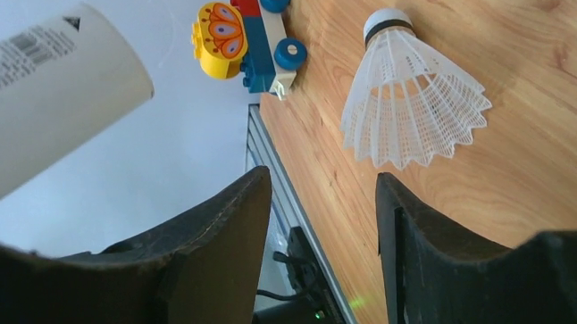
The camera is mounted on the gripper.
Question: If the shuttlecock were pushed to the right in the image, would it end up nearer the photo's centre?
Options: yes | no
Answer: no

Question: To make the shuttlecock's bounding box enclose the white tube as well, do you extend it on the left or right side?
Options: left | right
Answer: left

Question: For a grab at the centre of this view, which way should the robot correct to get the white tube, left or right?
Options: right | left
Answer: left

